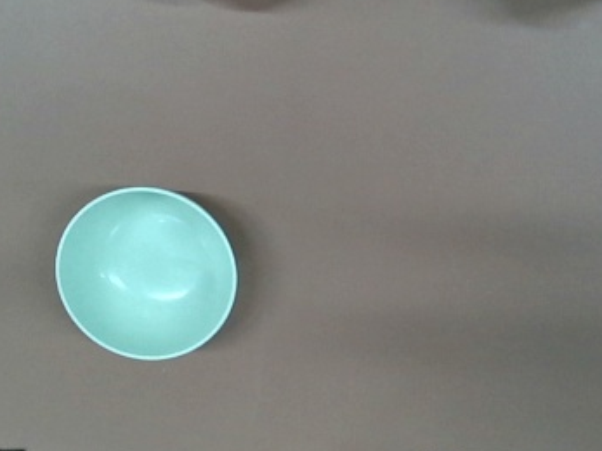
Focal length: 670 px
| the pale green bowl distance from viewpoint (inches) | 21.5 |
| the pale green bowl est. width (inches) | 5.4 |
